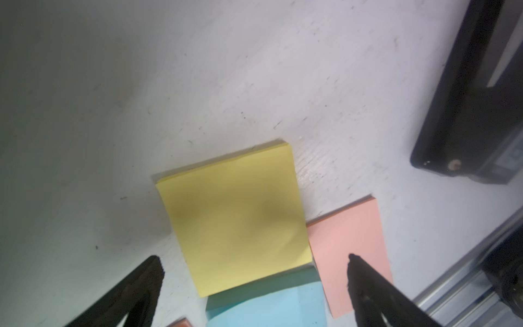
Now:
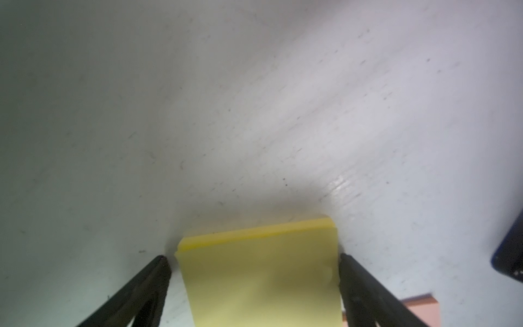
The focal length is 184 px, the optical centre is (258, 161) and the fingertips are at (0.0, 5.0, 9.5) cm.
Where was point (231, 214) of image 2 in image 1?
[201, 150]
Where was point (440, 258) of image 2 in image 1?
[373, 164]
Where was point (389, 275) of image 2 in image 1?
[337, 184]
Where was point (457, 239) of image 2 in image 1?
[383, 147]
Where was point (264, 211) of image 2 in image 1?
[229, 142]
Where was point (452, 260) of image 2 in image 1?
[383, 164]
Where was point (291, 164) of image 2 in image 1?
[246, 98]
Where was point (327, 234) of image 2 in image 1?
[284, 151]
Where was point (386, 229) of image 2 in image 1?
[330, 146]
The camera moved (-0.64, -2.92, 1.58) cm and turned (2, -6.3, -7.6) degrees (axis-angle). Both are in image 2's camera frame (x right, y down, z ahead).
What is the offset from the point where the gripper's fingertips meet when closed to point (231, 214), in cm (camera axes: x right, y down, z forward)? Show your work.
Same point in image 1: (201, 150)
Lens distortion: small
Corrected for the turn = (201, 150) rotated by (-2, 6.3, 7.6) degrees = (224, 151)
Parallax in y = 151 − 214 = -63 px
Pixels from centre = 151 − 161 = -10 px
Depth = (focal length × move down − pixels from centre × move ahead) / parallax = (184 × (-2.92) − (-10) × 1.58) / (-63) = (-537.28 − (-15.8)) / (-63) = -521.48 / (-63) = 8.3 cm
Right of the camera ≈ -1.2 cm
Down from the camera ≈ 2.2 cm
Offset = (right, down, depth) − fingertips = (-1.2, 2.2, 8.3) − (0.0, 5.0, 9.5) = (-1.2, -2.8, -1.2) cm
Between the fingers? no
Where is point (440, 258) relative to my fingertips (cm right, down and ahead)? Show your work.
Same point in image 1: (373, 164)
Lens distortion: small
Corrected for the turn = (373, 164) rotated by (-2, 6.3, 7.6) degrees = (402, 189)
Parallax in y = 189 − 258 = -69 px
Pixels from centre = 189 − 161 = 28 px
Depth = (focal length × move down − pixels from centre × move ahead) / parallax = (184 × (-2.92) − 28 × 1.58) / (-69) = (-537.28 − 44.24) / (-69) = -581.52 / (-69) = 8.4 cm
Right of the camera ≈ 8.4 cm
Down from the camera ≈ 4.2 cm
Offset = (right, down, depth) − fingertips = (8.4, 4.2, 8.4) − (0.0, 5.0, 9.5) = (8.4, -0.8, -1.1) cm
Between the fingers? no
